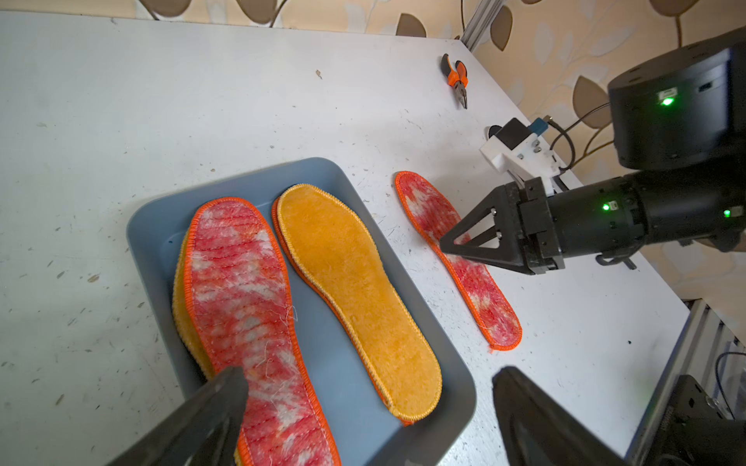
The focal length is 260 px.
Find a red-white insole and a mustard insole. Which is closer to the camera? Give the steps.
Red-white insole: pixel (241, 283), depth ≈ 20.9 cm
Mustard insole: pixel (350, 283), depth ≈ 24.6 cm
Depths: 20.9 < 24.6
Answer: red-white insole
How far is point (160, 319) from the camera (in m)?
0.178
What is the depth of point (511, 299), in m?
0.329
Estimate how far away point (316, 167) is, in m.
0.280
